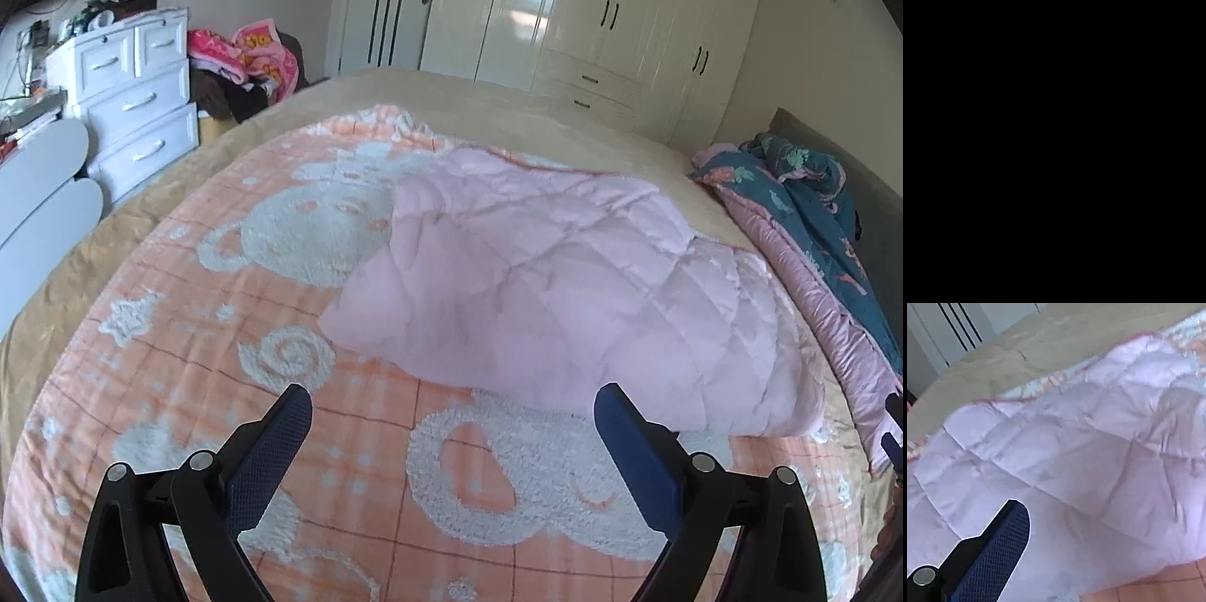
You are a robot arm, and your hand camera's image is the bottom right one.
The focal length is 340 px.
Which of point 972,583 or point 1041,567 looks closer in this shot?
point 972,583

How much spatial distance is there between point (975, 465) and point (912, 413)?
3.722 ft

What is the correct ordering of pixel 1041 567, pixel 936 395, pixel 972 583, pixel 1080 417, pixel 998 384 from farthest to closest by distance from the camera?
pixel 936 395 > pixel 998 384 > pixel 1080 417 > pixel 1041 567 > pixel 972 583

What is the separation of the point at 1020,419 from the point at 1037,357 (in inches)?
22.95

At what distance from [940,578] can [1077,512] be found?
0.18 metres

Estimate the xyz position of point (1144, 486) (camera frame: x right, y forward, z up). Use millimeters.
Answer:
(64, 241, -25)

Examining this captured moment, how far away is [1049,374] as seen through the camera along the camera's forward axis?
76.4 cm

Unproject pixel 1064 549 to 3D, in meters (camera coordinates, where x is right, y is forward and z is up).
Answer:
(0.003, 0.248, -0.073)

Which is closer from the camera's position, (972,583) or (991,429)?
(972,583)

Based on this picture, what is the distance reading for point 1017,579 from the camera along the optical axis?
263mm

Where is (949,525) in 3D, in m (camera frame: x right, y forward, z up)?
(-0.107, 0.312, -0.071)

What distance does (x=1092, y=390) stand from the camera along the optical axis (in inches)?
13.76

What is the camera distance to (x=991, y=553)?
9.6 centimetres

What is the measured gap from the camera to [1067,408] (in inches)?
13.63

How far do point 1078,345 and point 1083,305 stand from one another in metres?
0.46

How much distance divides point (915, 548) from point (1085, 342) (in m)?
0.65

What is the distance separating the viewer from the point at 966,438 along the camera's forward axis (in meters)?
0.41

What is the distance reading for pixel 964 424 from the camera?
17.13 inches

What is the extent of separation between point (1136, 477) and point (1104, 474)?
27 mm

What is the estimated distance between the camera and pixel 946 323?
3.10 m

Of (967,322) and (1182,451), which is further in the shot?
(967,322)

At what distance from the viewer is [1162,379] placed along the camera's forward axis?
1.036ft

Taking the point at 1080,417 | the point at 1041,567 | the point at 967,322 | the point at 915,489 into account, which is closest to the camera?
the point at 1041,567
